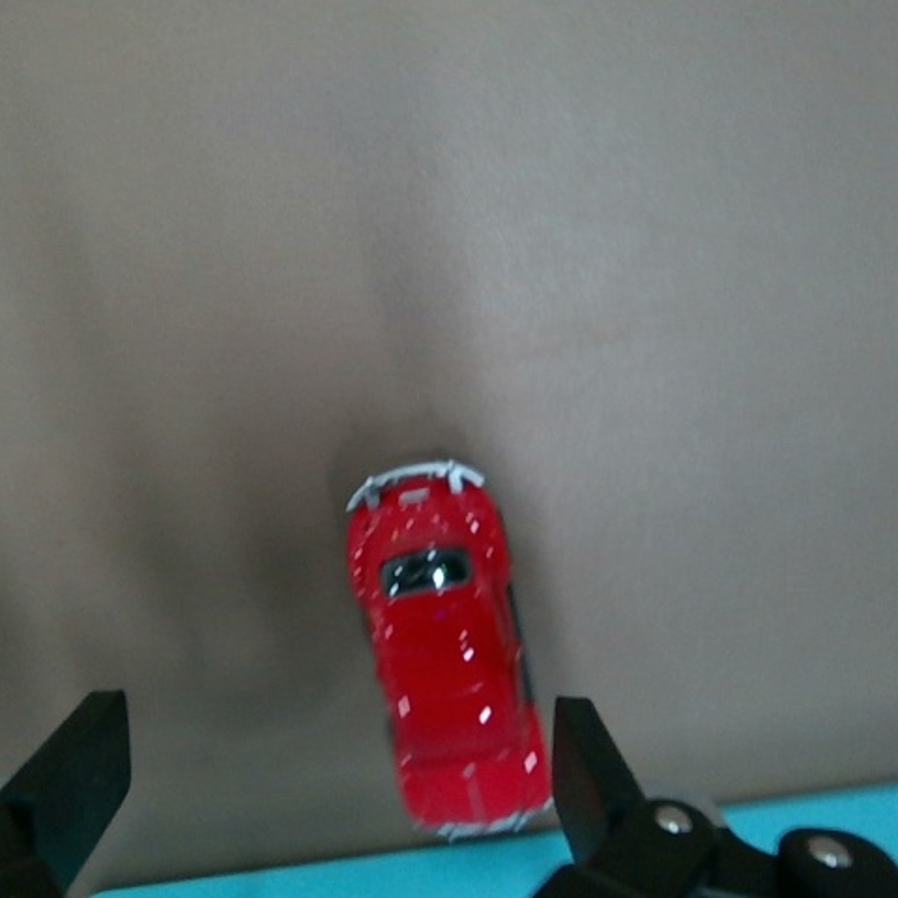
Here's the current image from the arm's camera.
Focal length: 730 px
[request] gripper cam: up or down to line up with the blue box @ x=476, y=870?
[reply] Down.
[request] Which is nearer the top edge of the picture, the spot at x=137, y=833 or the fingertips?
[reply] The fingertips are nearer the top of the picture than the spot at x=137, y=833.
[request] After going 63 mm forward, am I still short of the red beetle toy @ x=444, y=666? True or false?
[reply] false
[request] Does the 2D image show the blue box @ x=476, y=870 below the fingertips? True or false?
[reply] True.
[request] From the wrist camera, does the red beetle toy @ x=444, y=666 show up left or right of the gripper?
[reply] Right, no doubt.
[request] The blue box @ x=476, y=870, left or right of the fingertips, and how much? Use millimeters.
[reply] Probably 37 mm right.
